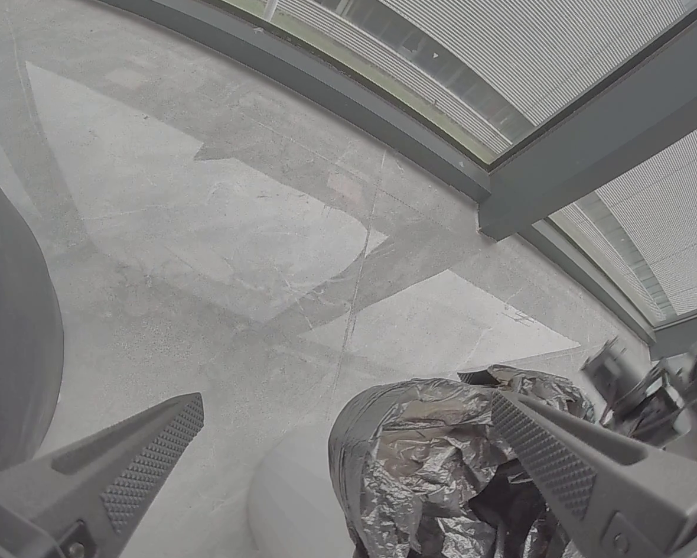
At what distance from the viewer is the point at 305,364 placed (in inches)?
14.40

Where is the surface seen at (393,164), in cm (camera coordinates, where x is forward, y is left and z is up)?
(56.1, -8.7, 22.0)

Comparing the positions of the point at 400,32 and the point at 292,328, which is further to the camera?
the point at 400,32

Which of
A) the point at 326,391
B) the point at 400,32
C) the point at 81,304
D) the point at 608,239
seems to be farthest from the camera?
the point at 608,239

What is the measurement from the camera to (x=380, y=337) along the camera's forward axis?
16.99 inches

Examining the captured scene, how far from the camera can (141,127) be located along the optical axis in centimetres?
33.0

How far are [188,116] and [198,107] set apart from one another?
2.6 centimetres

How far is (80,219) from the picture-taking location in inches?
10.59

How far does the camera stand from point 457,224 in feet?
1.991

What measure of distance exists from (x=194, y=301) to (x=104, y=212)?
149 mm

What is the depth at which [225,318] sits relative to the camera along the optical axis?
0.332 metres

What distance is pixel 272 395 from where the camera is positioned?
0.335 metres

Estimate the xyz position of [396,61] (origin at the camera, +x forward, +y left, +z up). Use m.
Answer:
(0.532, -0.101, 0.441)

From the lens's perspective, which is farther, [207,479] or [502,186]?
[502,186]

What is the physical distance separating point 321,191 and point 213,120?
19.5 centimetres

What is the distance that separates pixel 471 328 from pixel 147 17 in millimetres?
818

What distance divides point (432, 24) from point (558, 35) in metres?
0.266

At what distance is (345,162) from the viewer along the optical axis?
49.9 cm

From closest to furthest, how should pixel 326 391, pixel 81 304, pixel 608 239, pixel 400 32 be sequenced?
pixel 81 304 → pixel 326 391 → pixel 400 32 → pixel 608 239

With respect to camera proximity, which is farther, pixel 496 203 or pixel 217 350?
pixel 496 203

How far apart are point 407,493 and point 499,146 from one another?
2.331 feet

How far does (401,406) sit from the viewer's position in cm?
11.6

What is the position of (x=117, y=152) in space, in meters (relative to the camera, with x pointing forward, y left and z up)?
(0.307, 0.292, 0.152)
